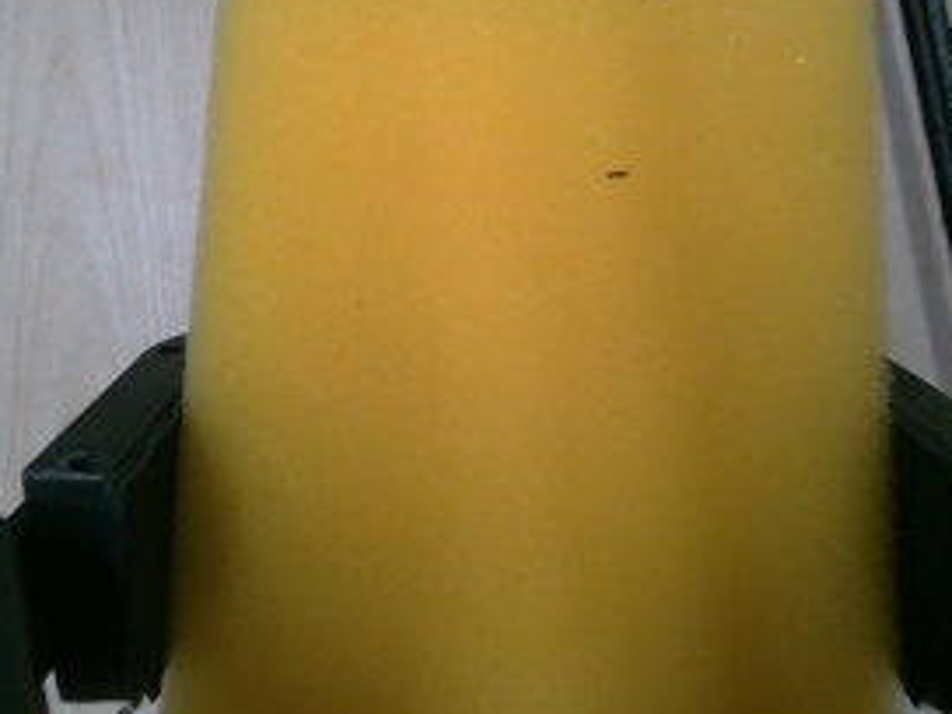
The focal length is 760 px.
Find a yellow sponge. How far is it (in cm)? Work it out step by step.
Location: (530, 523)
Endpoints: (194, 332), (880, 332)
Span in the image = 880 - 194 = 686 px
Physical span ≈ 6.3 cm
Distance = focal length * physical span / span in the image = 760 * 6.3 / 686 = 7.0 cm
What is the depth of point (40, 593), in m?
0.06
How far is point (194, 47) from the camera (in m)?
0.18
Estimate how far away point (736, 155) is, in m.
0.07
